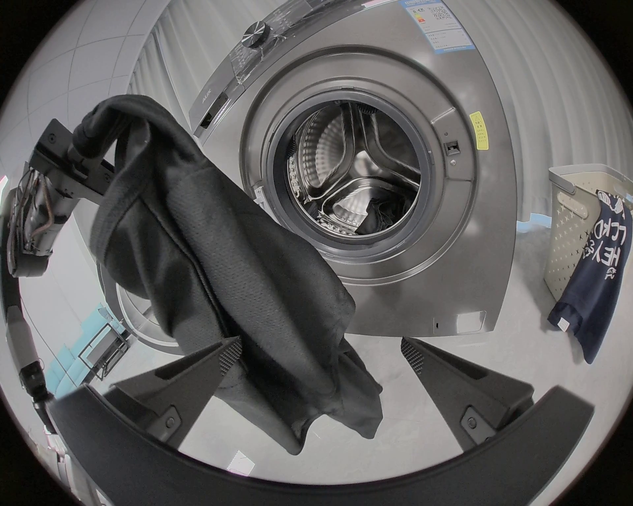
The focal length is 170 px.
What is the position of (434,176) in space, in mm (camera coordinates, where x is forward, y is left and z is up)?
(214, -176, 115)

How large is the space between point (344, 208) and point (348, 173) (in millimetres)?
136

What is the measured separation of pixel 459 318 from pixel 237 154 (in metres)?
0.644

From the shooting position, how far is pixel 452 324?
1.113 ft

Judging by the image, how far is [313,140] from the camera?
54.2 cm

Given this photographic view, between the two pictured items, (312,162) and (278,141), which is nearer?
(278,141)

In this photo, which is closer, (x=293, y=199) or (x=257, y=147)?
(x=257, y=147)

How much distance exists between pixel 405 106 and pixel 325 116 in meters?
0.397

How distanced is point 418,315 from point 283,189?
0.443 metres

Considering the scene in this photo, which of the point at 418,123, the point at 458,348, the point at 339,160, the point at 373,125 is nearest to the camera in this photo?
the point at 418,123

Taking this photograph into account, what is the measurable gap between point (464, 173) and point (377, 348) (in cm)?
48.9

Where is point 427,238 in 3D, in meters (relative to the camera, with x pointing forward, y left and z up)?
(0.272, -0.195, 0.025)

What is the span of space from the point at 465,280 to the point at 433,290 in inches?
2.75

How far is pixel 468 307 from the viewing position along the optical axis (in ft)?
0.973

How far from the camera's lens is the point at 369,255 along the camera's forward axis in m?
0.342

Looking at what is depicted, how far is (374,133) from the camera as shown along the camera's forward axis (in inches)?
16.99

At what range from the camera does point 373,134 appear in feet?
1.422

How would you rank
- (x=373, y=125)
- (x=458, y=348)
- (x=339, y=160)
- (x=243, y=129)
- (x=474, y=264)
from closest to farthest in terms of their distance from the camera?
(x=474, y=264) → (x=243, y=129) → (x=458, y=348) → (x=373, y=125) → (x=339, y=160)

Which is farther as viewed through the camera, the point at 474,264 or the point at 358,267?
the point at 358,267

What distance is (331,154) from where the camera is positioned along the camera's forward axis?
1.761 feet

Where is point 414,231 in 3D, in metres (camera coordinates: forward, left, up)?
(0.274, -0.168, 0.037)

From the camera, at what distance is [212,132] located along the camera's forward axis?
0.319 m

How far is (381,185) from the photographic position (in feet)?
1.681
